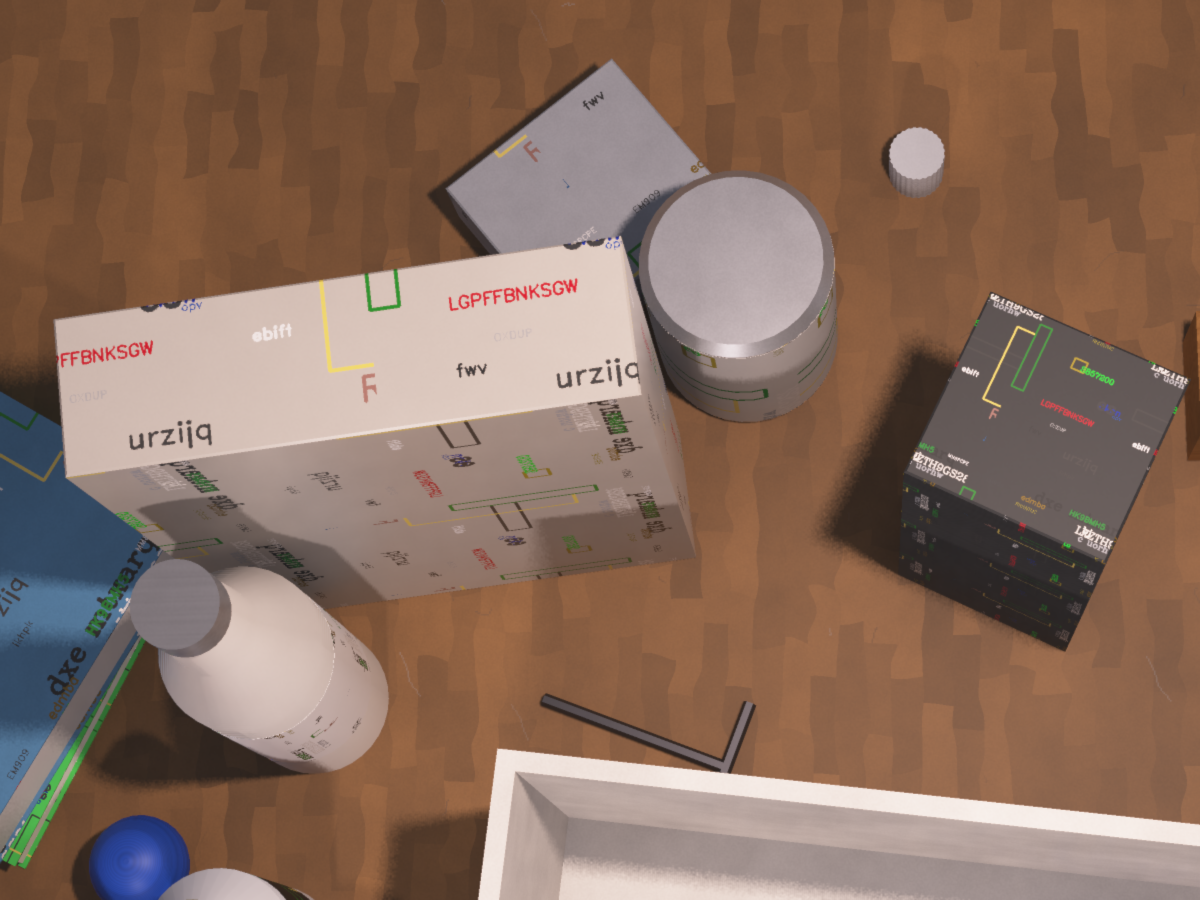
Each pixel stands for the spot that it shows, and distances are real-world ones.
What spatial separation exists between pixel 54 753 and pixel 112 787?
0.03 m

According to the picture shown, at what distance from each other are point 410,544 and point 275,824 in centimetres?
15.6

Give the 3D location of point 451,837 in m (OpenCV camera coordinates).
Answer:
(-0.060, 0.156, 1.081)

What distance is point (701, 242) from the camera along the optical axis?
1013 mm

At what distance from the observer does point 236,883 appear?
987mm

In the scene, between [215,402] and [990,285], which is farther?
[990,285]

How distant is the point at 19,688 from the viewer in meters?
1.06

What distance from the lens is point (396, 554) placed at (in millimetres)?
1020

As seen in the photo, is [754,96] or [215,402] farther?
[754,96]

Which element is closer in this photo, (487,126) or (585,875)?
(585,875)

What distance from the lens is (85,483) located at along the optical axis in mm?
858

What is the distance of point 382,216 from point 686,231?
18.2 cm

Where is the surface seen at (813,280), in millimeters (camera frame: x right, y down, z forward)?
(80, -63, 1005)

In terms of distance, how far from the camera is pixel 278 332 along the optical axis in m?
0.85

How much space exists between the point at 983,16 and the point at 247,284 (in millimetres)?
333

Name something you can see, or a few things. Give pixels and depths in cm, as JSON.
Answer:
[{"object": "bottle", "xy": [261, 663], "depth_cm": 93.1}, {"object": "hex key", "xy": [660, 740], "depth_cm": 107.7}]

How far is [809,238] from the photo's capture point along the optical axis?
1009 mm

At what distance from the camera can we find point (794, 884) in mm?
1061
